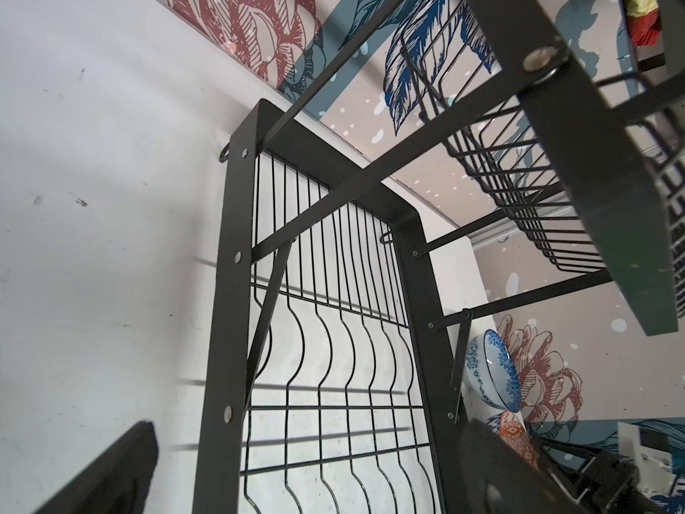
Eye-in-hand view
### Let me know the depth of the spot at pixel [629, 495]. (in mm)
About 392 mm.

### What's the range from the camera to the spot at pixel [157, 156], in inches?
About 10.1 in.

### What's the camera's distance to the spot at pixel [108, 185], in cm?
About 21.7 cm.

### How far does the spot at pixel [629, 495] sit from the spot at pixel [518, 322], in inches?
About 16.6 in.

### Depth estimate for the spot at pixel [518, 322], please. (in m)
About 0.791 m.

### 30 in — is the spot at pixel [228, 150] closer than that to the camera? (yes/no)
Yes.

